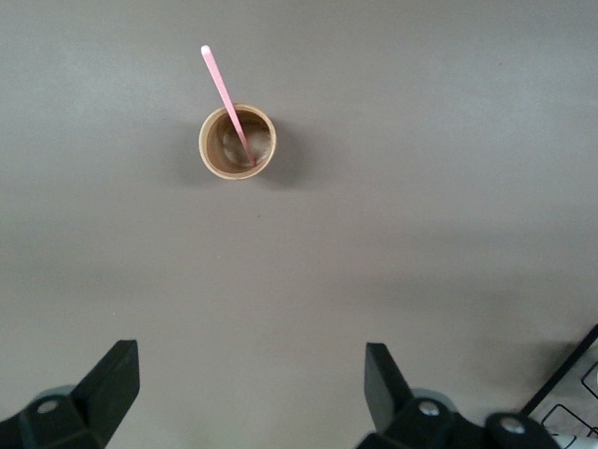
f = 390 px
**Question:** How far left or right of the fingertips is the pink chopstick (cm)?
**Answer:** left by 5

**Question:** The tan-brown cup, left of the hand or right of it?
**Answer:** left

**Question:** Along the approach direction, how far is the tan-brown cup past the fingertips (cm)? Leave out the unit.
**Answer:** 37

